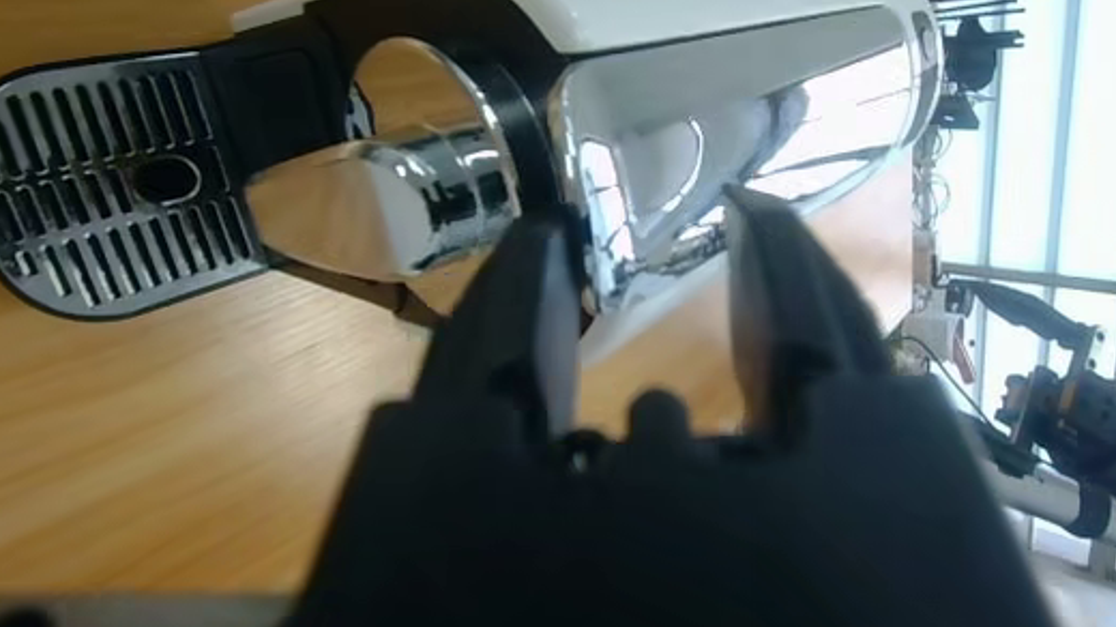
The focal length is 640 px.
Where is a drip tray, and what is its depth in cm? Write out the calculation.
Pixel: (97, 181)
Edges: (60, 65), (142, 310)
Apparent span = √((142 − 60)² + (310 − 65)²) = 258 px
Real span ≈ 8.2 cm
Depth = focal length × real span / apparent span = 640 × 8.2 / 258 = 20.3 cm
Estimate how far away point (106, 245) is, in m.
0.208
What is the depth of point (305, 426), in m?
0.292
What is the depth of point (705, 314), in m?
0.545
